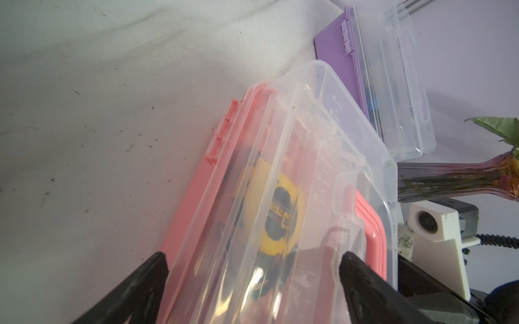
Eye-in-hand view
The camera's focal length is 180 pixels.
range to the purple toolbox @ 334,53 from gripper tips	36.3 centimeters
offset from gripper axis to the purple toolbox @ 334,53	right: 14.3 centimeters / up: 10.1 centimeters
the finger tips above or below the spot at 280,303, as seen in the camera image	above
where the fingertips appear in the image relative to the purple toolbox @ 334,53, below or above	below
